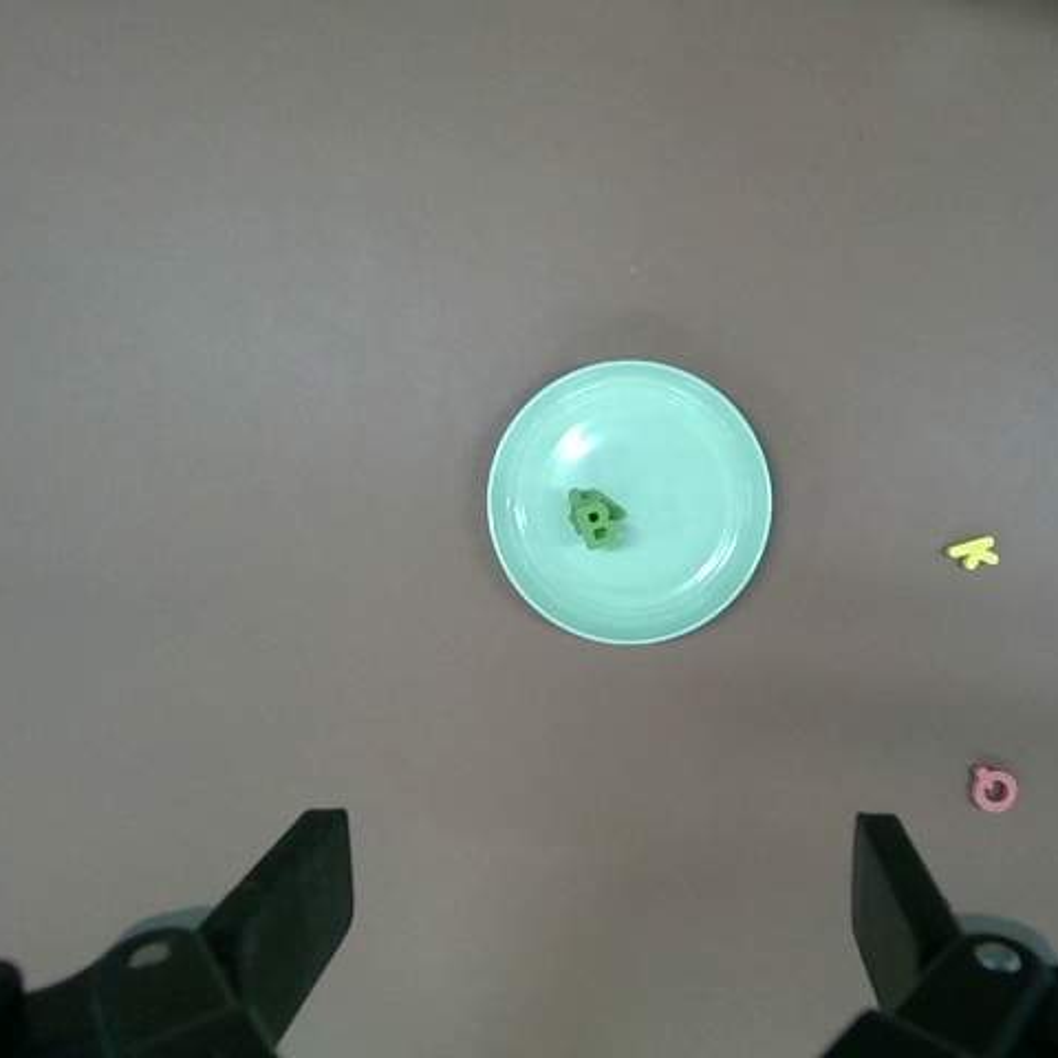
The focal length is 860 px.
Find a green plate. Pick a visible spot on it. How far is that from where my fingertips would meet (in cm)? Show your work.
Where the fingertips would meet: at (601, 861), depth ≈ 16.4 cm
Green plate: at (640, 430), depth ≈ 61.8 cm
Forward = object depth − fingertip depth = 61.8 − 16.4 = 45.4 cm
Right of the fingertips ≈ 0.0 cm
Down from the fingertips ≈ -14.0 cm
Total distance = √(forward² + right² + down²) = √(45.4² + 0.0² + (-14.0)²) = 47.5 cm
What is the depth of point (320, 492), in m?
0.62
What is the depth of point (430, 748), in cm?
64.0
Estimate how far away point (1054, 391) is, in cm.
63.1
